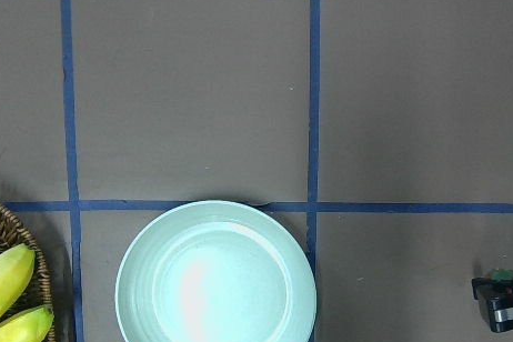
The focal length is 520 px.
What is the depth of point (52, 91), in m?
0.50
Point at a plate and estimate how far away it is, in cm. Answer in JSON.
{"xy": [217, 301], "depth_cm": 52.6}
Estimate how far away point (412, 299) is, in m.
0.54
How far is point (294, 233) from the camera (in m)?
0.53
